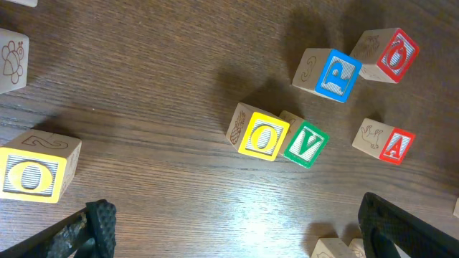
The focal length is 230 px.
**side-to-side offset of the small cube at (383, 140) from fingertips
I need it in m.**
Right by 0.132 meters.

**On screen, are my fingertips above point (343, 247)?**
Yes.

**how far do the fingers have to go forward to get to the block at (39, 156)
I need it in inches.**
1.3 inches.

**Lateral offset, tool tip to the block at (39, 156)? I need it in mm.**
Left by 101 millimeters.

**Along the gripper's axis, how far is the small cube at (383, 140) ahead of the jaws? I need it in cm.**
10.3 centimeters.

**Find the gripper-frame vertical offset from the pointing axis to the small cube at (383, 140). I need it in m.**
Down by 0.024 meters.

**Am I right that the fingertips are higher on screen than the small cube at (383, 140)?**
No.

